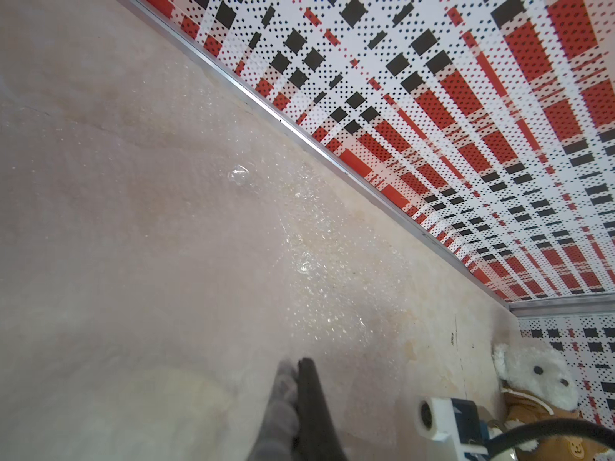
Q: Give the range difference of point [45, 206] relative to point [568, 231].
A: -0.343 metres
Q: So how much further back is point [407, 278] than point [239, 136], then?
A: 0.142 metres
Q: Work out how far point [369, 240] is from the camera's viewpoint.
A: 0.407 metres
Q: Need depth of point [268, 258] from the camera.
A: 0.279 metres
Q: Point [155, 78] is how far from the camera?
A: 0.257 metres
